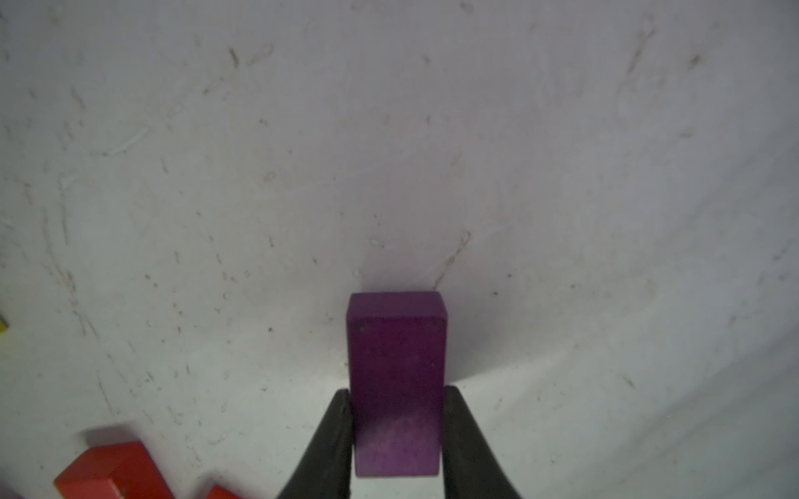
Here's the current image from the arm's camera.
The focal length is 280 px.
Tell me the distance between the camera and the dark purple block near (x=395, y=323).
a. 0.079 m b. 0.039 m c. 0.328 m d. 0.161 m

a

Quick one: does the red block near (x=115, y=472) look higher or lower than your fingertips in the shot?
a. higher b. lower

b

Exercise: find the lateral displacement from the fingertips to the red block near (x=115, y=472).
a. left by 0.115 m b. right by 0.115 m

a

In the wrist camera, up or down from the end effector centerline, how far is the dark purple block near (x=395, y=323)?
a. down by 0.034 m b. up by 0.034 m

b

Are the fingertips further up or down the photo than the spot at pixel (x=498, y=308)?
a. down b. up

a

